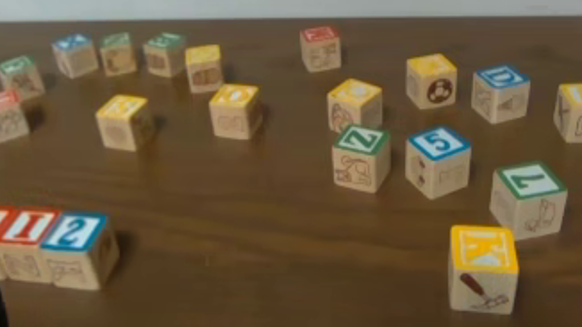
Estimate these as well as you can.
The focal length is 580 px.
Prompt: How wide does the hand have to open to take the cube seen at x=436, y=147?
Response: 0.037 m.

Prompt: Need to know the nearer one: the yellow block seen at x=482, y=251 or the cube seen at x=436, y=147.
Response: The yellow block.

